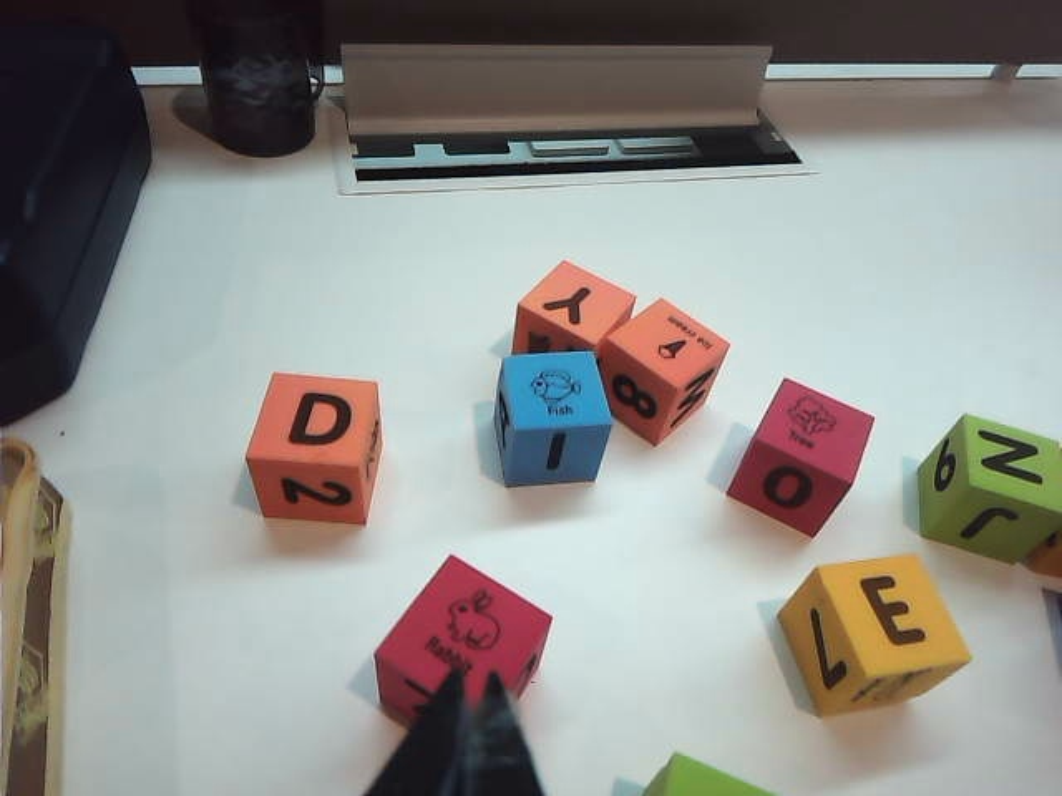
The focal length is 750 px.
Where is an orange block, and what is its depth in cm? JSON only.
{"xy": [316, 446], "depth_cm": 34.1}
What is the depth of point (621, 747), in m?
0.322
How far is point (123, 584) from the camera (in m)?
0.343
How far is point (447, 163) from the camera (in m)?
0.591
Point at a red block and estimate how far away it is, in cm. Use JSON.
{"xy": [798, 468], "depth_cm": 37.6}
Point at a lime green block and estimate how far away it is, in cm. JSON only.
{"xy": [989, 481], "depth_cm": 37.6}
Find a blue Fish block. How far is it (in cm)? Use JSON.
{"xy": [551, 407], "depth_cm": 37.4}
